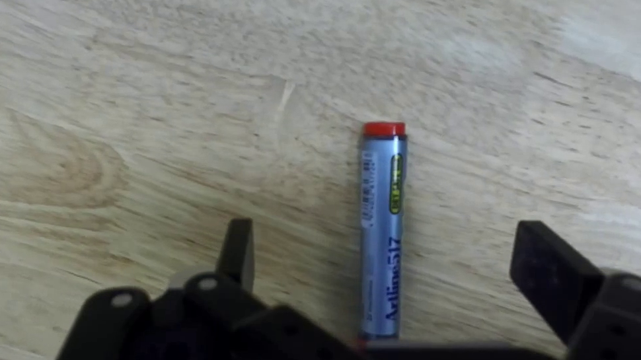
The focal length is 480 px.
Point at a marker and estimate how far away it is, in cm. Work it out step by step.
Position in the image: (383, 218)
Edges: (361, 231), (402, 231)
Apparent span = 402 - 361 = 41 px
Real span: about 1.7 cm
Distance from the camera = focal length * real span / apparent span = 480 * 1.7 / 41 = 19.9 cm
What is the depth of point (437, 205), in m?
0.216
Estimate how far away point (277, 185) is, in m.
0.213
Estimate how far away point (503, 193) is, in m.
0.216
